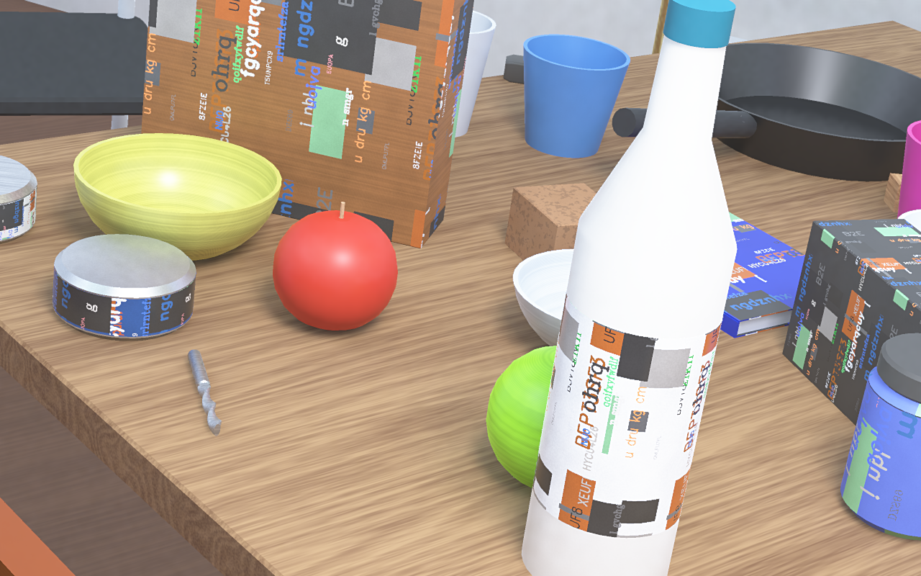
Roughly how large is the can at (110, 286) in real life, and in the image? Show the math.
Physical span ~ 8.3 cm
Edges: (53, 282), (194, 293)
Apparent span = sqrt((194 - 53)**2 + (293 - 282)**2) = 141 px
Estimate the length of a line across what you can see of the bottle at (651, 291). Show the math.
Physical span ~ 7.4 cm
Edges: (569, 277), (724, 304)
Apparent span = sqrt((724 - 569)**2 + (304 - 277)**2) = 157 px
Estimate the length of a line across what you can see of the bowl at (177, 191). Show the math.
Physical span ~ 13.4 cm
Edges: (74, 160), (267, 218)
Apparent span = sqrt((267 - 74)**2 + (218 - 160)**2) = 202 px
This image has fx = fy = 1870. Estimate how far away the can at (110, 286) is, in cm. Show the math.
Depth = focal length * physical span / apparent span = 1870 * 8.3 / 141 = 110.1 cm
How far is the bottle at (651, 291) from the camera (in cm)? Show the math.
Depth = focal length * physical span / apparent span = 1870 * 7.4 / 157 = 88.1 cm
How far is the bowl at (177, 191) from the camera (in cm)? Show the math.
Depth = focal length * physical span / apparent span = 1870 * 13.4 / 202 = 124.0 cm
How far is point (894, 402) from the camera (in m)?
1.002
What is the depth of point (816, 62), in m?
1.704
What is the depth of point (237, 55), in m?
1.276
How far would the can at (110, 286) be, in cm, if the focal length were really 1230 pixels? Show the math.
Depth = focal length * physical span / apparent span = 1230 * 8.3 / 141 = 72.4 cm
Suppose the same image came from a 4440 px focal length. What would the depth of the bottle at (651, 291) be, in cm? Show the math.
Depth = focal length * physical span / apparent span = 4440 * 7.4 / 157 = 209.3 cm
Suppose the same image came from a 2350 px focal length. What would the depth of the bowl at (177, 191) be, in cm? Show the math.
Depth = focal length * physical span / apparent span = 2350 * 13.4 / 202 = 155.9 cm
